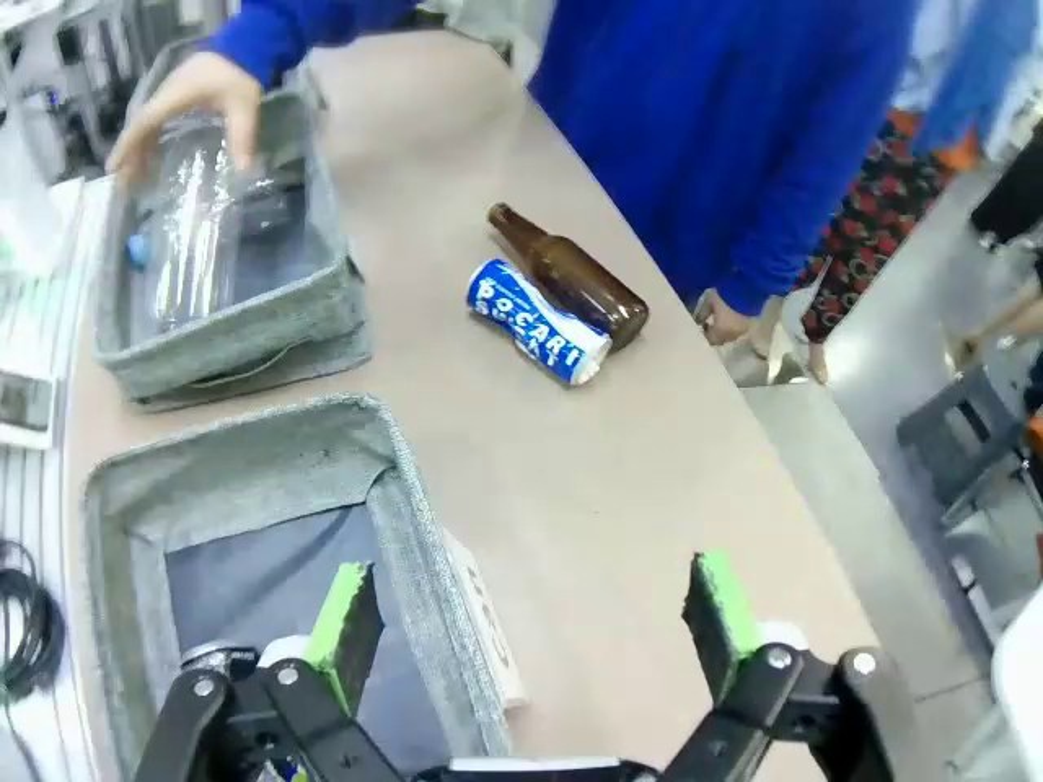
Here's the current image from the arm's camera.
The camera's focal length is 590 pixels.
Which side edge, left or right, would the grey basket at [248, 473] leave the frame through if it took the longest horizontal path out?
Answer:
Right.
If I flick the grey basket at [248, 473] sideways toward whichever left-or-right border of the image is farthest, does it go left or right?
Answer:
Right.
